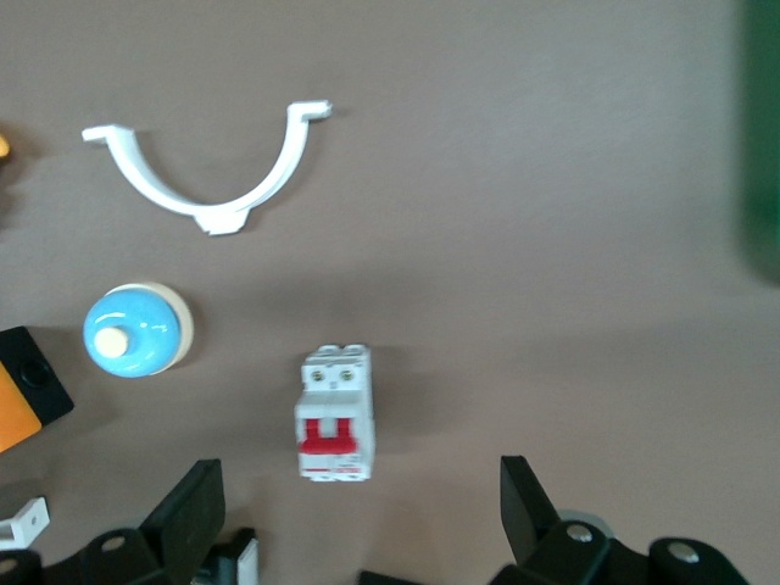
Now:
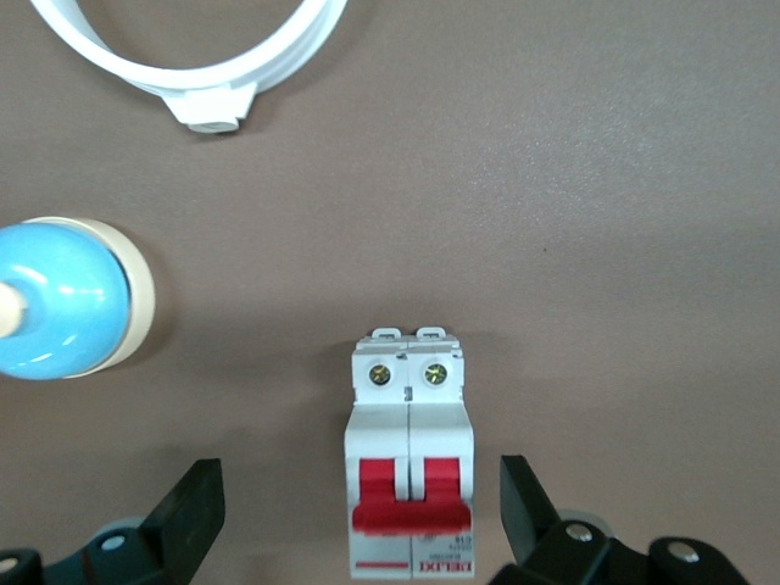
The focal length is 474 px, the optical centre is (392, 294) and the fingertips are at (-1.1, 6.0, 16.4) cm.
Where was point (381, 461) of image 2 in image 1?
[314, 420]
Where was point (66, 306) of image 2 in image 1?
[147, 337]
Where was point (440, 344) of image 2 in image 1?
[352, 357]
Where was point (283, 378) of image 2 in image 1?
[269, 373]
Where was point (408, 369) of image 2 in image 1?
[333, 373]
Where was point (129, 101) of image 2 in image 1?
[175, 216]
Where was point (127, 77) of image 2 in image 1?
[173, 208]
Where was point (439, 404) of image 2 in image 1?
[348, 390]
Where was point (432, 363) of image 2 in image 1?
[345, 370]
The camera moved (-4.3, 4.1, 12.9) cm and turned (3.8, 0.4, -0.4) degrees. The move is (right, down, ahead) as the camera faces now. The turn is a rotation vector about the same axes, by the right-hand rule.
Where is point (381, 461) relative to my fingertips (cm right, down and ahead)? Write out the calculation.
Same point in image 1: (314, 420)
Lens distortion: small
With the camera's turn undone = (314, 420) rotated by (-3.8, -0.4, 0.4) degrees = (308, 454)
Shift in x = 308 − 381 = -73 px
Pixels from centre = 308 − 392 = -84 px
Depth = (focal length × move right − pixels from centre × move ahead) / shift = (474 × (-4.3) − (-84) × 12.9) / (-73) = (-2038.2 − (-1083.6)) / (-73) = -954.6 / (-73) = 13.1 cm
Right of the camera = (x − centre x) × depth / focal length = (381 − 392) × 13.1 / 474 = -0.3 cm
Down from the camera = (y − centre y) × depth / focal length = (461 − 294) × 13.1 / 474 = 4.6 cm
From the fingertips = (right, down, depth) − fingertips = (-0.3, 4.6, 13.1) − (-1.1, 6.0, 16.4) = (0.8, -1.4, -3.3) cm
Between the fingers? maybe
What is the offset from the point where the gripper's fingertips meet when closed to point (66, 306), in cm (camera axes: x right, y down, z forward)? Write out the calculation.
Same point in image 1: (147, 337)
Lens distortion: small
With the camera's turn undone = (147, 337) rotated by (-3.8, -0.4, 0.4) degrees = (140, 367)
Shift in x = 140 − 66 = 74 px
Pixels from centre = 140 − 392 = -252 px
Depth = (focal length × move right − pixels from centre × move ahead) / shift = (474 × (-4.3) − (-252) × 12.9) / 74 = (-2038.2 − (-3250.8)) / 74 = 1212.6 / 74 = 16.4 cm
Right of the camera ≈ -11.5 cm
Down from the camera ≈ 0.4 cm
From the fingertips = (right, down, depth) − fingertips = (-11.5, 0.4, 16.4) − (-1.1, 6.0, 16.4) = (-10.4, -5.6, 0.0) cm
Between the fingers? no
